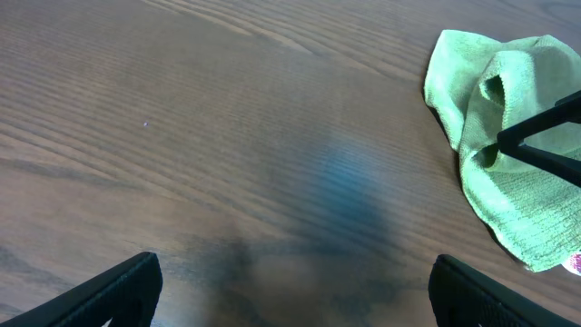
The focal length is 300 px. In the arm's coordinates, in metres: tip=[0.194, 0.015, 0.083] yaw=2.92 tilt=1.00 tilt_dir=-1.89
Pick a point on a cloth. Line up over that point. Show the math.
Cloth: pixel (497, 82)
Going straight down, the gripper lands at: (264, 301)
Offset right in the image ≈ 0.175 m
Offset up in the image ≈ 0.161 m
Image right, in the arm's axes = (cos(yaw), sin(yaw)) = (cos(2.92), sin(2.92)) = (-0.976, 0.220)
Image up, in the arm's axes = (-sin(yaw), cos(yaw)) = (-0.220, -0.976)
Move = offset right * image right + offset up * image up = 0.175 * (-0.976, 0.220) + 0.161 * (-0.220, -0.976) = (-0.206, -0.119) m
New position = tip + move = (0.194, 0.015) + (-0.206, -0.119) = (-0.012, -0.104) m
Length of the move = sqrt((-0.206)^2 + (-0.119)^2) = 0.238 m
Already lined up (within 0.02 m)? 0.238 >= 0.02, so no
